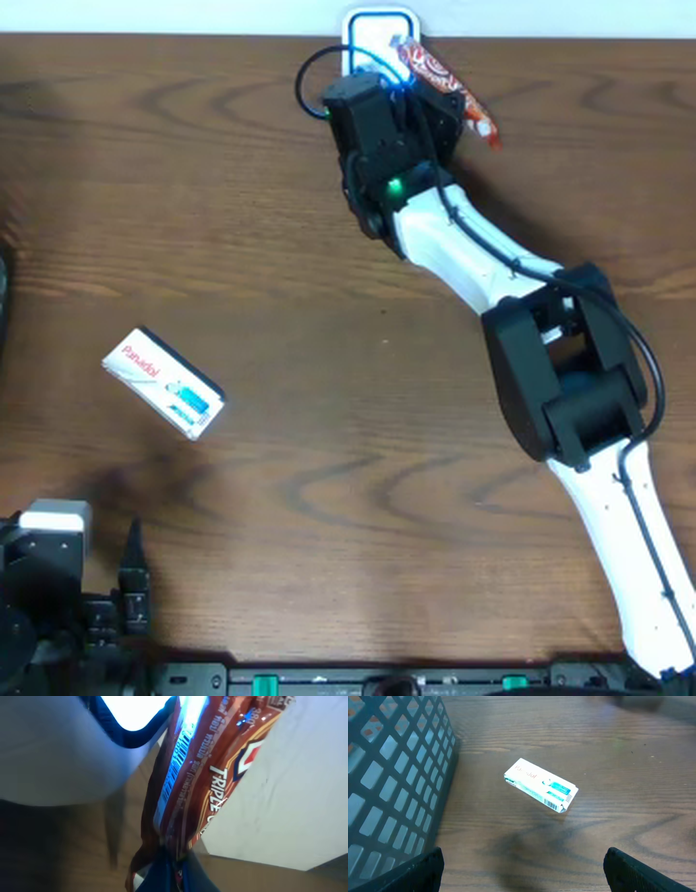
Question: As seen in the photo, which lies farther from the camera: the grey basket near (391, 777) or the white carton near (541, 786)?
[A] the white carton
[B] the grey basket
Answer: A

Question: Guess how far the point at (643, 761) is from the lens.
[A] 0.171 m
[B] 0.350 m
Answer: B

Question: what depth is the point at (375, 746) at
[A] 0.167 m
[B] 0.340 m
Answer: A

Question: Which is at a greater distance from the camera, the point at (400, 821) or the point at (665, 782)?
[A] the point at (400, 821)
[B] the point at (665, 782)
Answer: B

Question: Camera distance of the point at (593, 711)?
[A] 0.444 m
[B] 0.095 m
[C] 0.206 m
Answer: A

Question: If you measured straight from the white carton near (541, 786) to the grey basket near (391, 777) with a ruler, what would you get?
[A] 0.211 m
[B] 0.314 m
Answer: A

